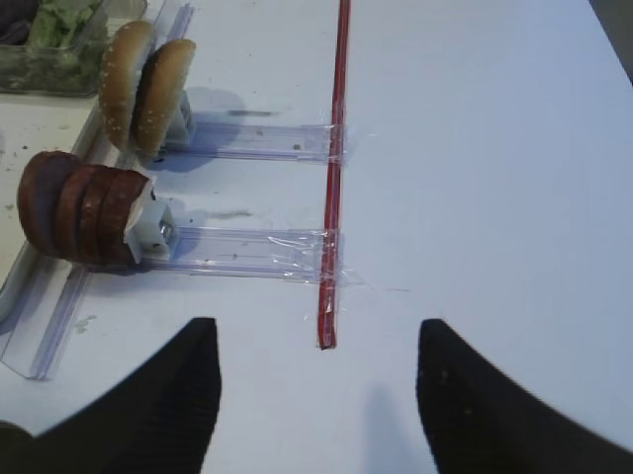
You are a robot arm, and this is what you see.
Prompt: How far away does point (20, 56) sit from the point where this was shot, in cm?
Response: 29.8 centimetres.

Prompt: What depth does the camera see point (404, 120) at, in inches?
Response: 12.7 inches.

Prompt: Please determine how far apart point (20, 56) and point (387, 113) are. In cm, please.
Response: 23.3 centimetres.

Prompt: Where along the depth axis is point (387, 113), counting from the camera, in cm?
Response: 32.7 centimetres.

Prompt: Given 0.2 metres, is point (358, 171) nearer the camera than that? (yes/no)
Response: No.

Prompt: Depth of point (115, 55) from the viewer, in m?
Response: 0.247 metres.

